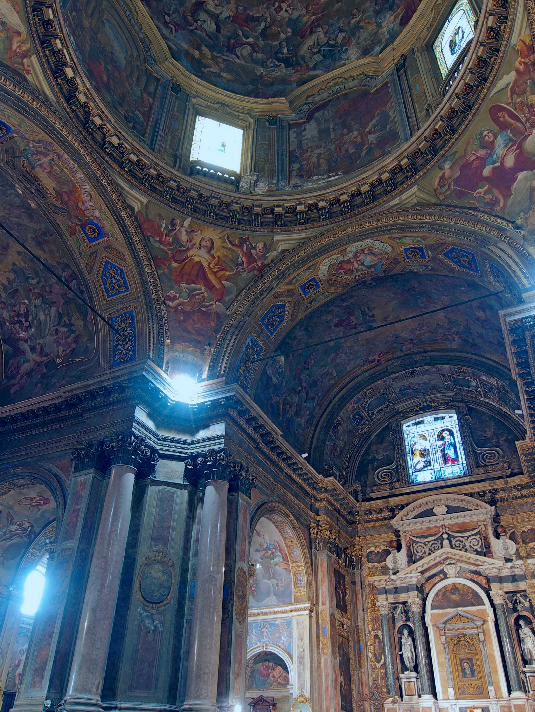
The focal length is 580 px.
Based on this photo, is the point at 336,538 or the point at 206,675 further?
the point at 336,538

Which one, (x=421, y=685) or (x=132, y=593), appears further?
(x=421, y=685)

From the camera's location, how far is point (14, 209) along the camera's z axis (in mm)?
15261

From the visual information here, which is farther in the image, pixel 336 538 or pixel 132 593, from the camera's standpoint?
pixel 336 538

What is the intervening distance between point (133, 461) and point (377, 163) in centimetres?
1010

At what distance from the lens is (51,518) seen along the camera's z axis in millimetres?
17108

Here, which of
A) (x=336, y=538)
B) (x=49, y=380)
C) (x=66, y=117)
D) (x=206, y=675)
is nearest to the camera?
(x=206, y=675)

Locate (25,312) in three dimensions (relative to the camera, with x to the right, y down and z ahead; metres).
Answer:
(-6.93, -1.23, 16.58)

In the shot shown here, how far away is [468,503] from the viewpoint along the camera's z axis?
1980 centimetres

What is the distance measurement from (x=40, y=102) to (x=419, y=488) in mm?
16802

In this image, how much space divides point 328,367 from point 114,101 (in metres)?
10.5

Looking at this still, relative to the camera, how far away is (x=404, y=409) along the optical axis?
22.5m

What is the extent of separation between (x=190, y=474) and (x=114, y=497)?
6.79 ft

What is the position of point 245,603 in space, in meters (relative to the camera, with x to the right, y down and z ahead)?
(-0.51, 5.75, 13.21)

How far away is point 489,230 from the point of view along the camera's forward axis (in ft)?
46.3

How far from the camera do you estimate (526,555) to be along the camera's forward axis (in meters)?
18.4

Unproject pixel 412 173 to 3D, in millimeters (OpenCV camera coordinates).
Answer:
(3756, -4730, 15131)

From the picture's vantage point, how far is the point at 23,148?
45.3 ft

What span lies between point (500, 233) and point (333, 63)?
8.72 meters

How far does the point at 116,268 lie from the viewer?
15.3 meters

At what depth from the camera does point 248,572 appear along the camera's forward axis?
13856mm

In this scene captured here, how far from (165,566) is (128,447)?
2.74 metres

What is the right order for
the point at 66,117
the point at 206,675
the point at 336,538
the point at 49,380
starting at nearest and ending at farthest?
the point at 206,675, the point at 66,117, the point at 49,380, the point at 336,538
